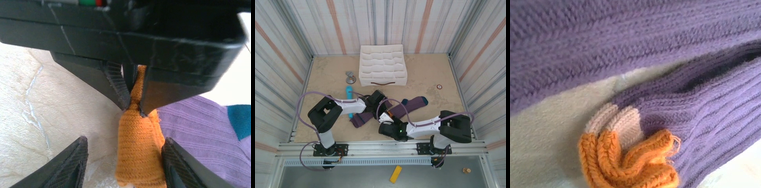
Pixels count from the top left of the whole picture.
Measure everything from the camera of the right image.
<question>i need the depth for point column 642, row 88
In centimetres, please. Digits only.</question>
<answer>8.4</answer>
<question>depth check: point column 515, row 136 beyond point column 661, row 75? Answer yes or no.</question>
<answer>No</answer>
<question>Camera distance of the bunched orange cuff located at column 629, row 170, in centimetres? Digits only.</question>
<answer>7.4</answer>
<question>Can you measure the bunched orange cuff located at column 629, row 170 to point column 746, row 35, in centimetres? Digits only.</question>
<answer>5.0</answer>
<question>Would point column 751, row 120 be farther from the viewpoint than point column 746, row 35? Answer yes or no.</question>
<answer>Yes</answer>
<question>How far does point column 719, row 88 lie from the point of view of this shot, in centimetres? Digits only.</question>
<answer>9.7</answer>
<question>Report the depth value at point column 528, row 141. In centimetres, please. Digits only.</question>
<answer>7.3</answer>
